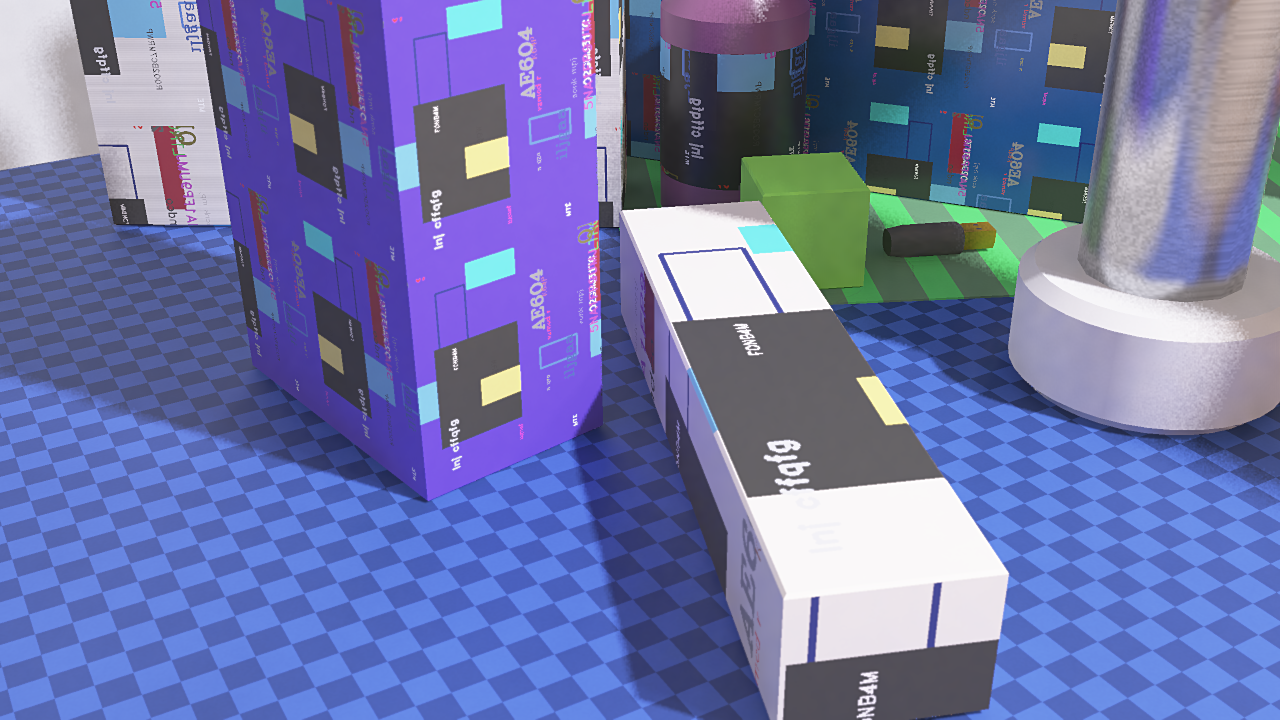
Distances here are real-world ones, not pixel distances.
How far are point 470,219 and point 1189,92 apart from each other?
0.18 metres

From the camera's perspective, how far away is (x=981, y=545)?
28.3 centimetres

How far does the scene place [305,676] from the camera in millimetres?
305

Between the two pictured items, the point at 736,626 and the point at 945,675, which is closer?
the point at 945,675

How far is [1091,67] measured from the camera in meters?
0.49

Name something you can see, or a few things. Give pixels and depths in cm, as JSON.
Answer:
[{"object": "plug", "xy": [937, 238], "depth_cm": 49.0}, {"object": "block", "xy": [814, 211], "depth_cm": 45.8}]

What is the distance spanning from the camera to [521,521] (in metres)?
0.36

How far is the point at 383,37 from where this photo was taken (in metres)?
0.31

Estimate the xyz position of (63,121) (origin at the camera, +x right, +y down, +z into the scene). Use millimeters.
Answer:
(-354, -147, 866)

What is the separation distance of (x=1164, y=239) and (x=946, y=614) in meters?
0.15

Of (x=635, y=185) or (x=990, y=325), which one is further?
(x=635, y=185)

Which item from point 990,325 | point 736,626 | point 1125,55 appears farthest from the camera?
point 990,325

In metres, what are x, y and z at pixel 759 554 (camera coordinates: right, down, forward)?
(0.024, 0.040, 0.287)

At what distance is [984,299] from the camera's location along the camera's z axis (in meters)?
0.47

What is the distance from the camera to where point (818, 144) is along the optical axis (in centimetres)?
55.0

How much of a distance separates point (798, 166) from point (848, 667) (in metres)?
0.23

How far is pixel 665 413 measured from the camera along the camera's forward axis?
38.7 centimetres

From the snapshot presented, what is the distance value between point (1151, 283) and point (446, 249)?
7.56 inches
